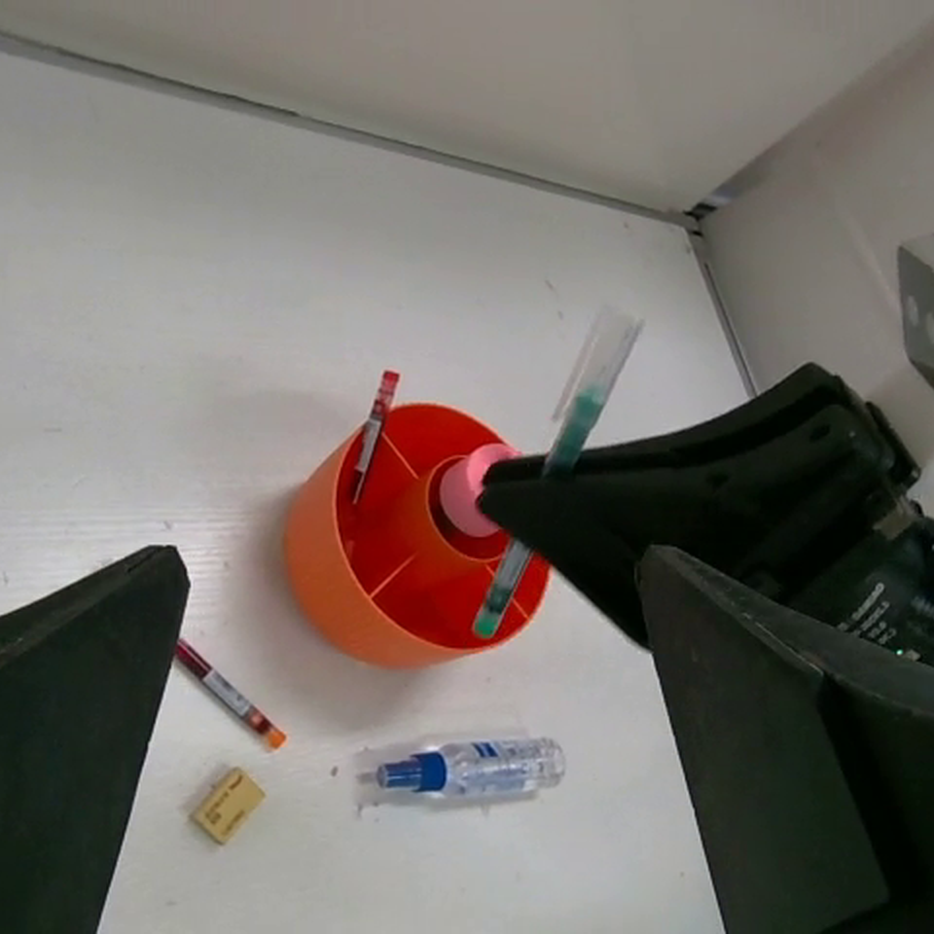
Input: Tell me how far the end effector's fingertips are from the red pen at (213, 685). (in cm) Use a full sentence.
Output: Right now, the red pen at (213, 685) is 30.7 centimeters from the gripper tips.
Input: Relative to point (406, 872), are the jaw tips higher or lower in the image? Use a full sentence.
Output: The jaw tips are higher in the image.
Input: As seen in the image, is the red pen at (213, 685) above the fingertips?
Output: No.
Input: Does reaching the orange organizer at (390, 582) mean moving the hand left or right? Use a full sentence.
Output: To line up with the orange organizer, the gripper must shift left.
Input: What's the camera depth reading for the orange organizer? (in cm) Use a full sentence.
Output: The camera sees the orange organizer at a depth of 43.3 centimeters.
